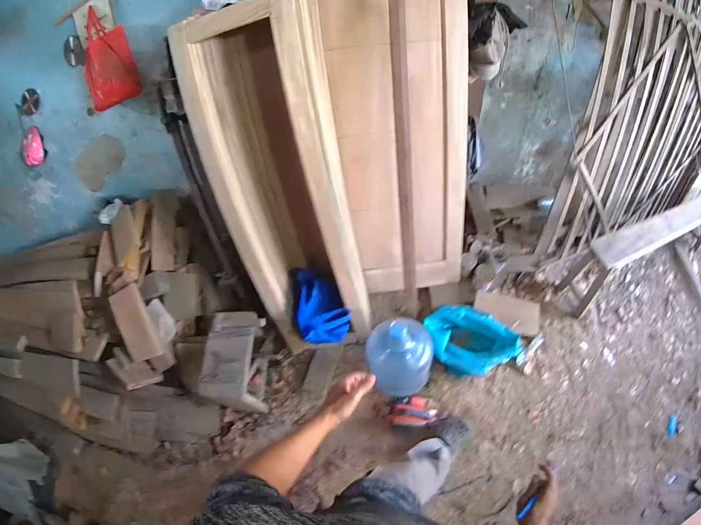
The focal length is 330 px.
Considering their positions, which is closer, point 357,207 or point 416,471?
point 416,471

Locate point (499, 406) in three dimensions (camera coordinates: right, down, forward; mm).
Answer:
(671, 687, 1339)

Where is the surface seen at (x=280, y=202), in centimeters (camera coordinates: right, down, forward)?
(-30.3, -24.8, 138.0)

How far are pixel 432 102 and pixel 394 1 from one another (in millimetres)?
409

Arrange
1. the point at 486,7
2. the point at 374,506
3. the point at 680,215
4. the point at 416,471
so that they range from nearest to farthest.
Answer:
the point at 374,506 → the point at 416,471 → the point at 486,7 → the point at 680,215

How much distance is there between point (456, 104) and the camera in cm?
107.0

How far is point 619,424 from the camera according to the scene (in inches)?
42.81

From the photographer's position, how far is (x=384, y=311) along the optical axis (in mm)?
1736

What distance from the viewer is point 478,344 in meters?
1.47

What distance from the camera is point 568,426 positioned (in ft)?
3.92

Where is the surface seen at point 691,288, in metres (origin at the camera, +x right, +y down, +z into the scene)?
(2.431, 0.225, 1.444)

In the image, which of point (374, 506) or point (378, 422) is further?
point (378, 422)

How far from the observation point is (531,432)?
4.034 ft

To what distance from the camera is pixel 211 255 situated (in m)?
1.63

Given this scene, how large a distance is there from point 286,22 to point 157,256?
4.469 feet

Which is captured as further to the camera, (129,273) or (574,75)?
(129,273)

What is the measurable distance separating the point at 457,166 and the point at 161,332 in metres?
1.60

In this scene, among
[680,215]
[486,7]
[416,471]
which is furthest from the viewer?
[680,215]

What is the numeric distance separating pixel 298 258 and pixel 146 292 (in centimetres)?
88.0

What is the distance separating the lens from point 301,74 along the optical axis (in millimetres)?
829

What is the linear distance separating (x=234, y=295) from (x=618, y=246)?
1963 mm

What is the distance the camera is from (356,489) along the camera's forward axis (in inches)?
21.83

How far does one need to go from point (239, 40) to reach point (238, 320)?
1.17 metres
